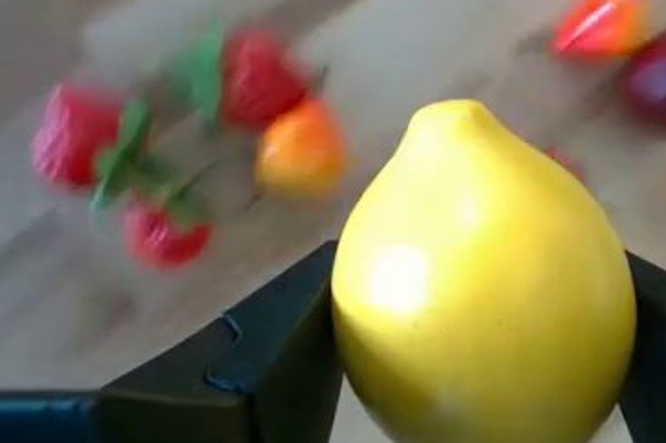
Operator: Zoomed in at the top of this image and scrolling down, which of the yellow lemon or the orange fruit near [302, 149] comes into view first?
Robot: the orange fruit
Operator: Would the yellow lemon mostly fit inside a crop of the image's left half?
Robot: no
Operator: If the items were numbered upward starting from the bottom of the picture, which of the orange fruit near [302, 149] or the yellow lemon gets the larger number?
Robot: the orange fruit
Operator: Which side of the yellow lemon would you tap to send it toward the middle of the picture, right or left?
Robot: right
Operator: If you set aside whichever of the yellow lemon and the orange fruit near [302, 149] is farther from the camera, is the yellow lemon what remains?
Robot: yes
Operator: To touch the yellow lemon, would the camera have to travel farther than the orange fruit near [302, 149] is from it?
Robot: no
